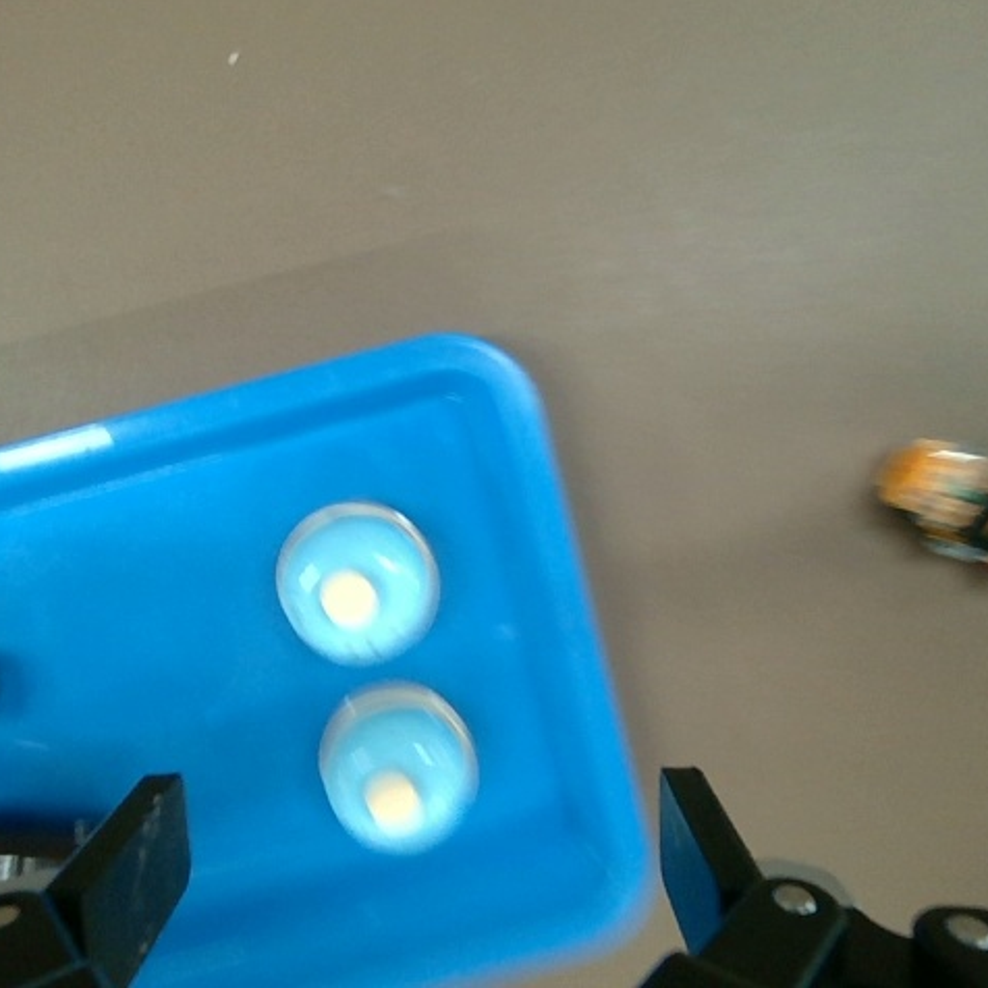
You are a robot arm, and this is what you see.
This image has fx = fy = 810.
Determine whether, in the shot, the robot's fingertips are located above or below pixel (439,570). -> below
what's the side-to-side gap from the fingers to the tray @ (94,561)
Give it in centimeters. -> 14.6 cm to the left
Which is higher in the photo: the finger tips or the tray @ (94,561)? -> the tray @ (94,561)
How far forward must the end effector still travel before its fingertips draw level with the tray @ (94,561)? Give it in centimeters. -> 17.3 cm
